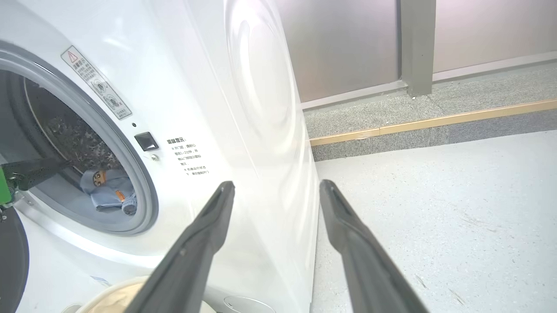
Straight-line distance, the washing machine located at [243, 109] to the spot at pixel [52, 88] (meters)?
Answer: about 0.218 m
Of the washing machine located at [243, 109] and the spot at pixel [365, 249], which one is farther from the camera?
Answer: the washing machine located at [243, 109]
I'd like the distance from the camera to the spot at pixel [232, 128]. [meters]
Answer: about 0.246 m
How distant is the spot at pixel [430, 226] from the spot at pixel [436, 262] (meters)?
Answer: about 0.101 m
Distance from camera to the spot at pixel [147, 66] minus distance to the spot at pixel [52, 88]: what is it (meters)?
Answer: about -0.049 m
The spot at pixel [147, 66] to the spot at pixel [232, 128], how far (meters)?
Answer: about 0.099 m
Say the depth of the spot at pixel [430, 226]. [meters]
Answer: about 0.557 m
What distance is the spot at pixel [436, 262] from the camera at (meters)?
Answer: about 0.482 m
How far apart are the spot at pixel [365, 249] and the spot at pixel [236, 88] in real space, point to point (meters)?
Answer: about 0.238 m
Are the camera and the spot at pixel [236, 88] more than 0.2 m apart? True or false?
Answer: true
